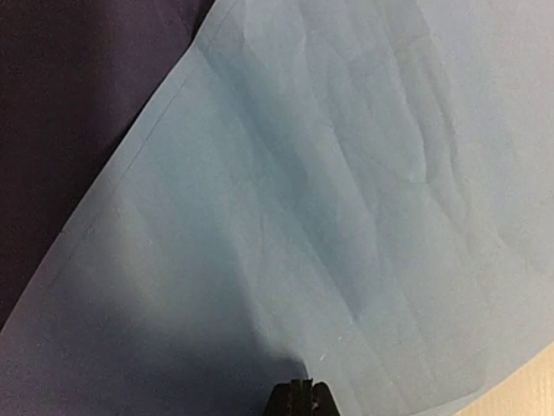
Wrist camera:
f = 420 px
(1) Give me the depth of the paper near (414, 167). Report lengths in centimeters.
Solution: The depth is 10.7 centimeters.
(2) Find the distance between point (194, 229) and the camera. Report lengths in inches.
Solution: Maybe 3.5 inches.
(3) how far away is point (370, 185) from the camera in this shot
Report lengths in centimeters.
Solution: Depth: 10.3 centimeters.
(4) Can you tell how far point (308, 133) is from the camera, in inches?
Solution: The depth is 3.8 inches.
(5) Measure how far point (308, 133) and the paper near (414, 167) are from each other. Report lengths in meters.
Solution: It comes to 0.032 meters.
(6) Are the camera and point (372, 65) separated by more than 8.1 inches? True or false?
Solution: False.
